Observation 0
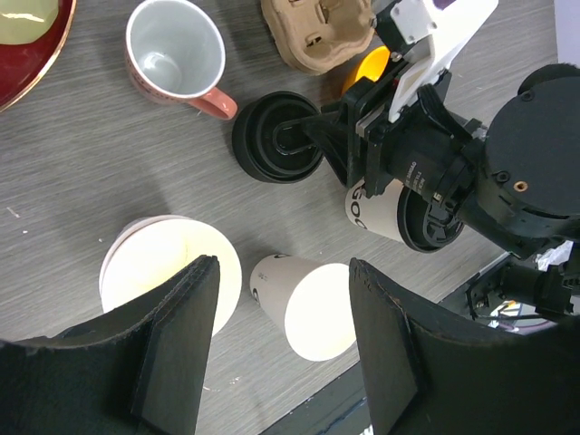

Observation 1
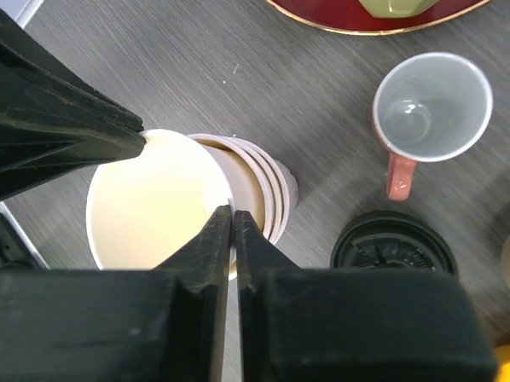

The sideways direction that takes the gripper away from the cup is left.
